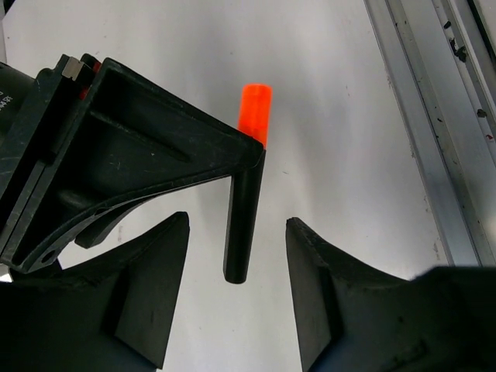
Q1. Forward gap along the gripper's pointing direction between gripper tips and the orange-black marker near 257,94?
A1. Something like 4.8 centimeters.

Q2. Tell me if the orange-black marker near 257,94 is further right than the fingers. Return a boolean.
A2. True

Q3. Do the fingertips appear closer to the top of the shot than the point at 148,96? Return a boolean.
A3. False.

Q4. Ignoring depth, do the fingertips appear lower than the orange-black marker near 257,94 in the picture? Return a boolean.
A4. True.

